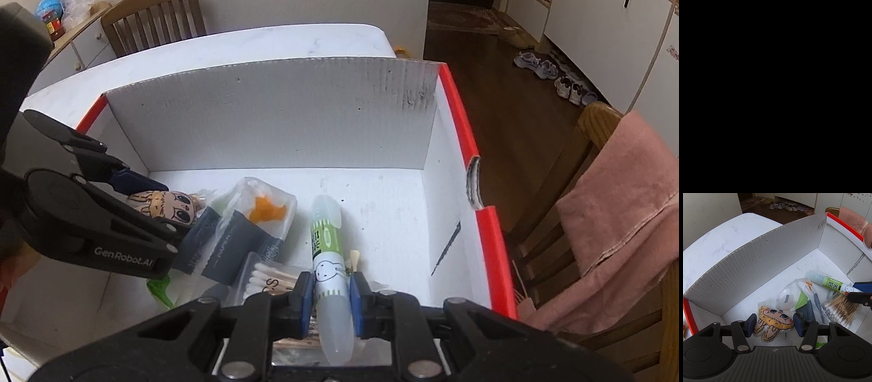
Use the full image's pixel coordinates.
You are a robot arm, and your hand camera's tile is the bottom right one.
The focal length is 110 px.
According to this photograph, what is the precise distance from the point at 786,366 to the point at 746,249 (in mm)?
124

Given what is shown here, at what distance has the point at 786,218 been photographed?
58.98 inches

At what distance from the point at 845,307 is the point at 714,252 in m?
0.331

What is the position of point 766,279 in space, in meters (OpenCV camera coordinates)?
(-0.021, -0.014, 0.199)

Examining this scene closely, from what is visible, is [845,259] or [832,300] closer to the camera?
[832,300]

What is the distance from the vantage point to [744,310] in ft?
0.609

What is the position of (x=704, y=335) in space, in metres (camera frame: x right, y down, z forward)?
(-0.059, 0.039, 0.068)

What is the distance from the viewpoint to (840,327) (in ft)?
0.260

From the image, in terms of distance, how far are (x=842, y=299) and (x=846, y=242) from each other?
0.111 meters

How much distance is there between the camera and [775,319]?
0.127 metres

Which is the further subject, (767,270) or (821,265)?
(821,265)

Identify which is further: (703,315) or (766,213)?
(766,213)

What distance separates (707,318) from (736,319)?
0.205 ft

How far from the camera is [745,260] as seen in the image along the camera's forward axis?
134 millimetres

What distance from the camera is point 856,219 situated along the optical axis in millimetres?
300

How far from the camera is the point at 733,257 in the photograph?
4.66 inches

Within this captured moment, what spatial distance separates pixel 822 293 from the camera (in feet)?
0.656
